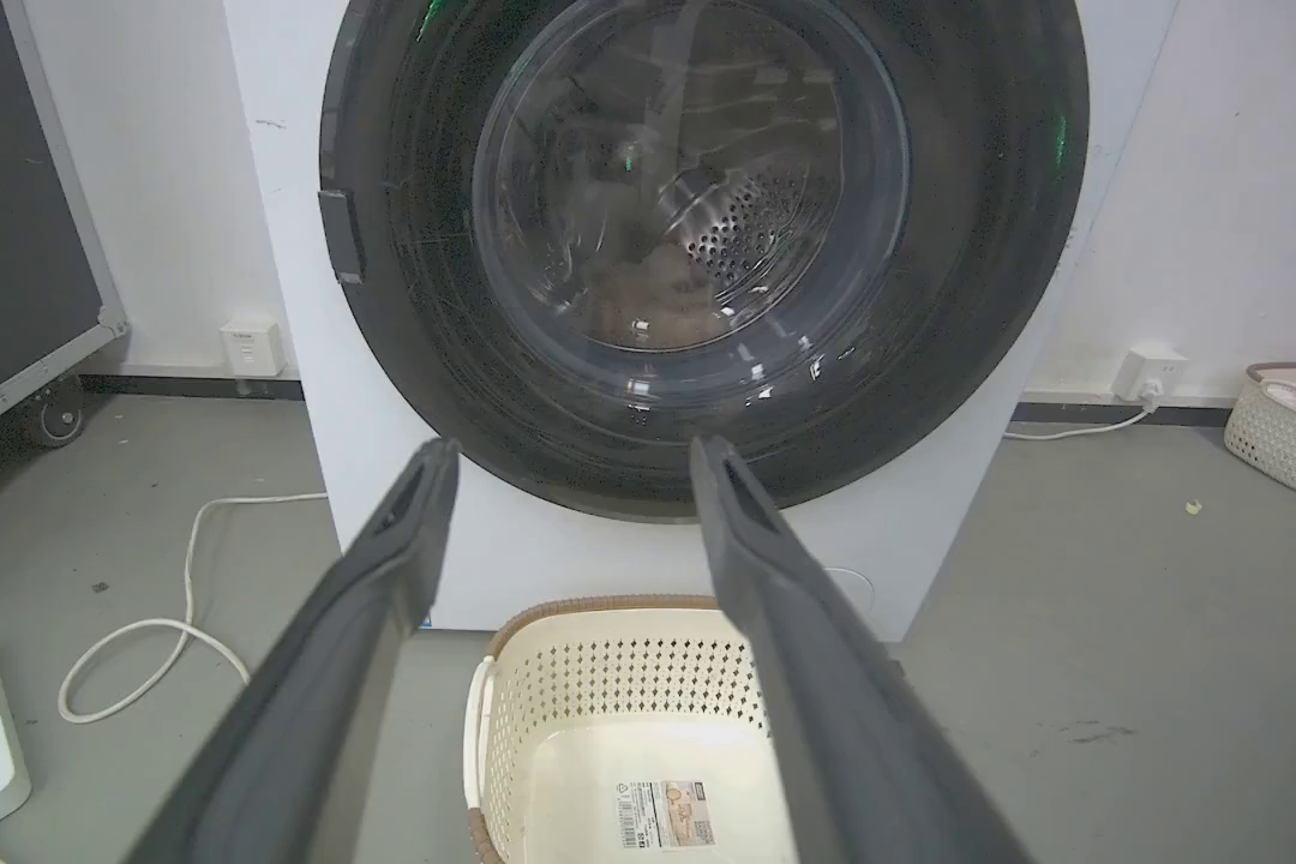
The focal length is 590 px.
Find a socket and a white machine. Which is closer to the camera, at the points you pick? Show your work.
Socket: pixel (1153, 364), depth: about 103.1 cm
White machine: pixel (684, 220), depth: about 45.9 cm
Depths: 45.9 < 103.1
Closer: white machine
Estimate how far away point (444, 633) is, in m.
0.69
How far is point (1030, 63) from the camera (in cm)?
32.7
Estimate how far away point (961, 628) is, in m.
0.71
